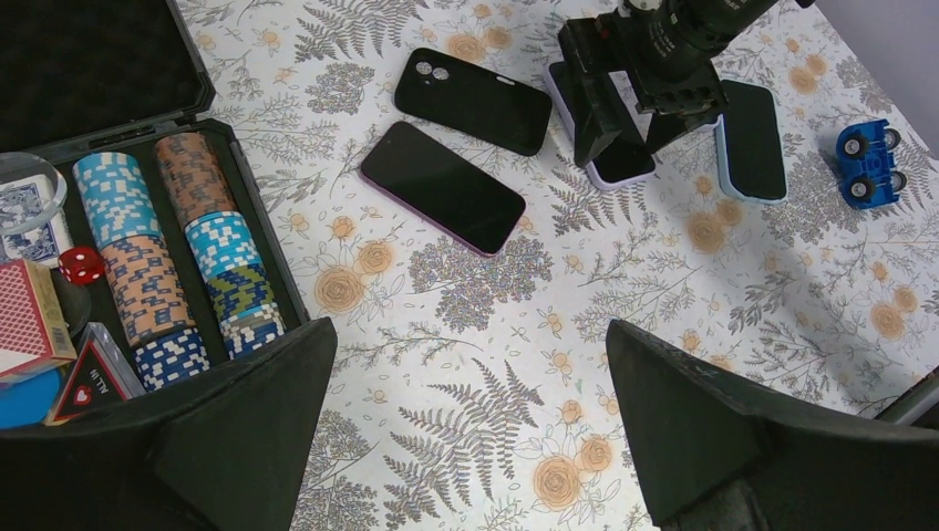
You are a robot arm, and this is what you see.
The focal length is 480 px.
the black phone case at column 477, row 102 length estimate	153 millimeters
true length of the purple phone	146 millimeters
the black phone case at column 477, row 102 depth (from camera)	474 millimeters
